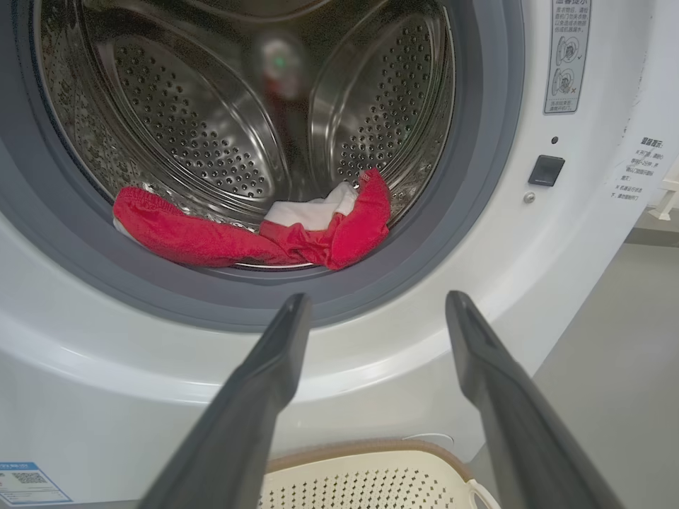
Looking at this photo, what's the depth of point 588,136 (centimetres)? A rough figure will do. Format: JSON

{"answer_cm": 22}

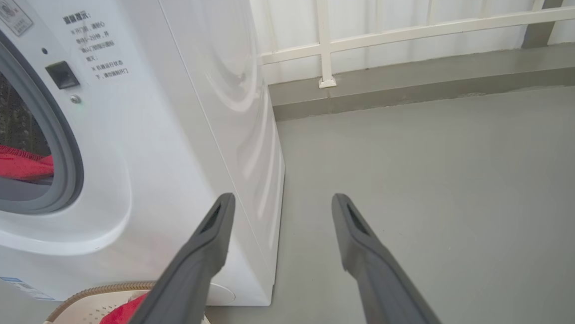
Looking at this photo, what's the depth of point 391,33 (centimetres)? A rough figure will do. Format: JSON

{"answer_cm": 90}

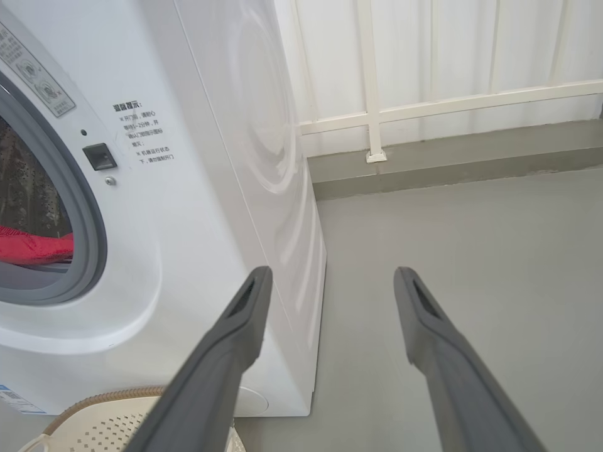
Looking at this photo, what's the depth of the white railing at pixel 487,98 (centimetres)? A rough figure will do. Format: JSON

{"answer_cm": 92}

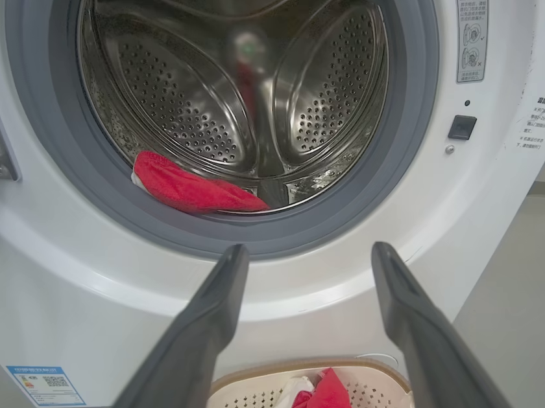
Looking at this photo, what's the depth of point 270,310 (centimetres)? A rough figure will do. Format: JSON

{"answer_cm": 39}

